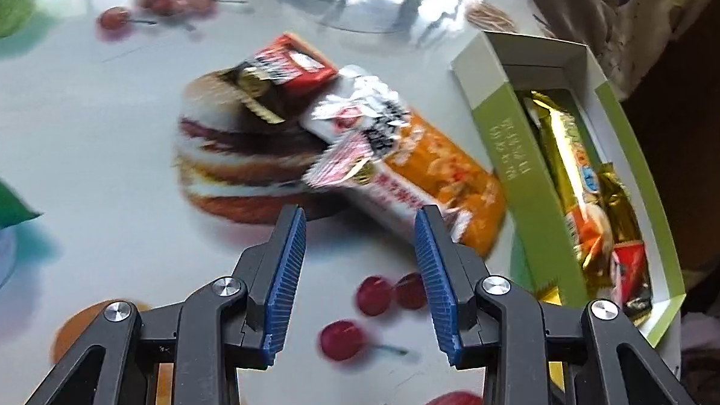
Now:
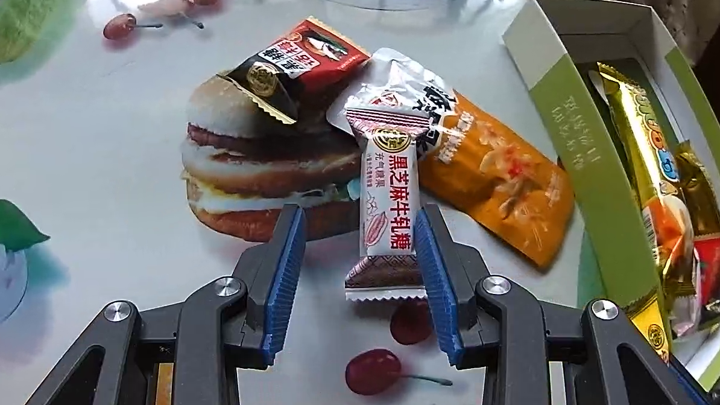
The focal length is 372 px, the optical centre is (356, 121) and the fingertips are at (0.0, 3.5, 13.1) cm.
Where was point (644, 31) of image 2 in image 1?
[578, 66]
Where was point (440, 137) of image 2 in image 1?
[396, 144]
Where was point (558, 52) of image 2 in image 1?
[500, 80]
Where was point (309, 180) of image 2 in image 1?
[286, 172]
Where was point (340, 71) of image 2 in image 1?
[315, 82]
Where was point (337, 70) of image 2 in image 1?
[314, 80]
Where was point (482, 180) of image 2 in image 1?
[430, 181]
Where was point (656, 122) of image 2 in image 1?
[581, 144]
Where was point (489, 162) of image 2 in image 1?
[436, 167]
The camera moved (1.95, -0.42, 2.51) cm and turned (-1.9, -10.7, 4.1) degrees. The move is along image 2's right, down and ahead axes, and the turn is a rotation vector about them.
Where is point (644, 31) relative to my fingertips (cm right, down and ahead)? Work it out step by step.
In image 1: (578, 66)
Lens distortion: too large to triangulate
Depth by eye ≈ 22.1 cm
Right of the camera ≈ 22.6 cm
Down from the camera ≈ -7.1 cm
From the fingertips = (right, down, depth) − fingertips = (22.6, -7.1, 22.1) − (0.0, 3.5, 13.1) = (22.6, -10.6, 9.0) cm
Between the fingers? no
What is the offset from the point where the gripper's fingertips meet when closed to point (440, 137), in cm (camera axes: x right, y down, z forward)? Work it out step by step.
In image 1: (396, 144)
Lens distortion: small
Corrected for the turn = (396, 144) rotated by (1.9, 10.7, -4.1) degrees = (470, 127)
Parallax in x = 470 − 440 = 30 px
Pixels from centre = 470 − 356 = 114 px
Depth = (focal length × move right − pixels from centre × move ahead) / parallax = (372 × 1.95 − 114 × 2.51) / 30 = (725.4 − 286.14) / 30 = 439.26 / 30 = 14.6 cm
Right of the camera = (x − centre x) × depth / focal length = (440 − 356) × 14.6 / 372 = 3.3 cm
Down from the camera = (y − centre y) × depth / focal length = (137 − 121) × 14.6 / 372 = 0.6 cm
From the fingertips = (right, down, depth) − fingertips = (3.3, 0.6, 14.6) − (0.0, 3.5, 13.1) = (3.3, -2.9, 1.5) cm
Between the fingers? no
